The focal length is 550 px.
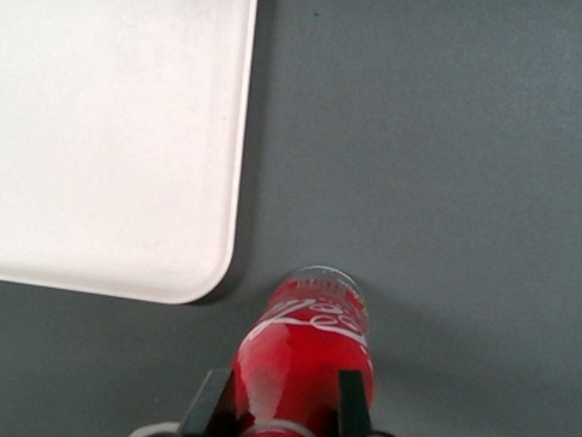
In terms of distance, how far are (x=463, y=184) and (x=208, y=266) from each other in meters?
0.146

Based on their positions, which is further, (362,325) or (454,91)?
(454,91)

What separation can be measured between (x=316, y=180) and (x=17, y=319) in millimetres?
195

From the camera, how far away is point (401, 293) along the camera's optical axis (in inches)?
11.65

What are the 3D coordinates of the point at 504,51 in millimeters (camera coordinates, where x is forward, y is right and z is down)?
(280, 111, -87)

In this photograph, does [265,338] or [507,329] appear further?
[507,329]

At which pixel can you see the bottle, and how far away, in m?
(306, 362), 0.173 m

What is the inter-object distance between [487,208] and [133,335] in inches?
8.27

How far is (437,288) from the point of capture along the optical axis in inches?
11.54

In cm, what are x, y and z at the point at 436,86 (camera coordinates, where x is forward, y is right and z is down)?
(28.6, 7.7, -7.0)

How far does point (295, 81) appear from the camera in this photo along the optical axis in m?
0.296

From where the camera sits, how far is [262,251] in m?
0.305

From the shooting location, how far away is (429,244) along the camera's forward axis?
292mm

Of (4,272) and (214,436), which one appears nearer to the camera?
(214,436)

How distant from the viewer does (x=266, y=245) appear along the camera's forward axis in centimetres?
30.4

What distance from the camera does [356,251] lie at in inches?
11.72

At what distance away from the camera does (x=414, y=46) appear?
28.6 cm

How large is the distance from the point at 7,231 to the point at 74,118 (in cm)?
7.7
